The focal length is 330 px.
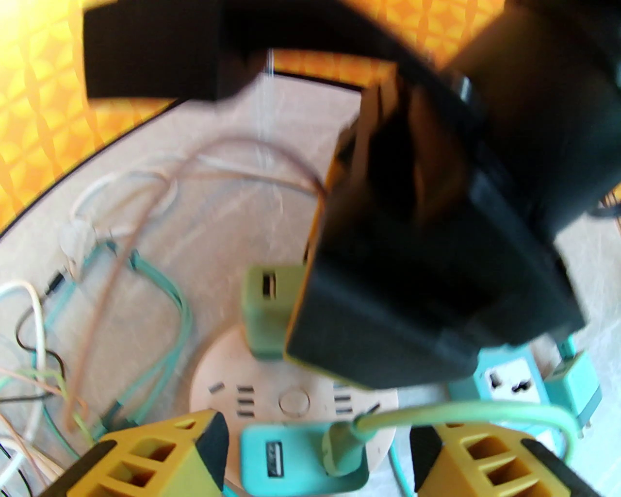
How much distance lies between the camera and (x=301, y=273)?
130 mm

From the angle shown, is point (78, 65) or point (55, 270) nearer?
point (55, 270)

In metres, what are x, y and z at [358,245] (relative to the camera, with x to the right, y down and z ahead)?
(0.009, -0.003, 0.062)

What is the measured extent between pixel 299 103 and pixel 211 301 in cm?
34.6

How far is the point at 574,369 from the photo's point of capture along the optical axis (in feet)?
0.456

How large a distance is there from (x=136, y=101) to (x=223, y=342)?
12.5 centimetres

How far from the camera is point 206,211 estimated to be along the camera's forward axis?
0.266 meters

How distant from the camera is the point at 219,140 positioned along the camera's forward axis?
0.352 metres

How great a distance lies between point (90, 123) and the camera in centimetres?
33.5

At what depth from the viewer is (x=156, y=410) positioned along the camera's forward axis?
0.154 metres

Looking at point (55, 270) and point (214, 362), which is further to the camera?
point (55, 270)

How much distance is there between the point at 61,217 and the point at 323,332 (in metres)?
0.324

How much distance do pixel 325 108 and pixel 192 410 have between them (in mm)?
415

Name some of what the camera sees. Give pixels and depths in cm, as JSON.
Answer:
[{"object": "teal plug", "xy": [285, 458], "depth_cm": 10.3}, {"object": "socket", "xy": [291, 394], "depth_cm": 14.1}, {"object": "light green plug", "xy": [267, 310], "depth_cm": 12.1}]

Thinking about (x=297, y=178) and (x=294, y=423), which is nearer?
(x=294, y=423)

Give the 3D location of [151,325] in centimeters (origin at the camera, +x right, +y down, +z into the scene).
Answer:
(-10.4, 4.4, 19.1)

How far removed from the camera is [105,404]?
0.495 ft

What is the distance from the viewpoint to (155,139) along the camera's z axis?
35.7cm
